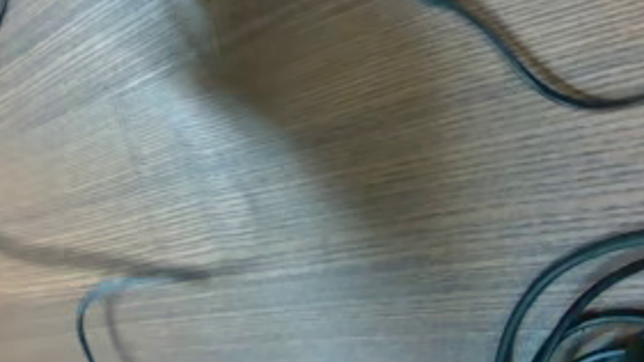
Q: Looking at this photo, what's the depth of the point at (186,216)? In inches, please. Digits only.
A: 14.2
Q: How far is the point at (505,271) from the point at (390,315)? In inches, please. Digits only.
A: 2.2
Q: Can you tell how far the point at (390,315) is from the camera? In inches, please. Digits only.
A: 12.1
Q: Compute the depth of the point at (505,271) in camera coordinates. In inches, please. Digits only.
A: 10.9
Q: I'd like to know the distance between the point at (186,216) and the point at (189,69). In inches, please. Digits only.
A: 2.9
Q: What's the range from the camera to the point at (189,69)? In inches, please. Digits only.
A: 13.3
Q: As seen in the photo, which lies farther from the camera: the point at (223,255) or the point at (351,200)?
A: point at (223,255)
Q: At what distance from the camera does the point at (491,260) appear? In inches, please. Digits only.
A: 10.9
